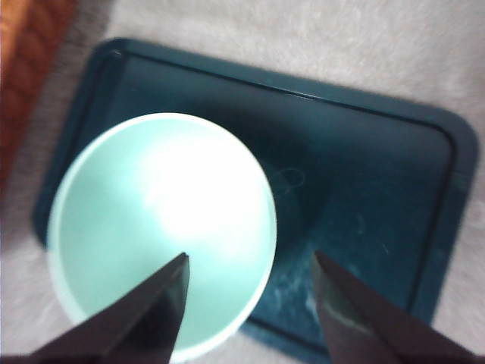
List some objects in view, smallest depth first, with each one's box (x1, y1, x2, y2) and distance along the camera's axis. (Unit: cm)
- dark teal tray: [33, 39, 477, 362], 20.5 cm
- light green bowl: [48, 113, 277, 362], 22.8 cm
- orange woven object: [0, 0, 76, 190], 23.4 cm

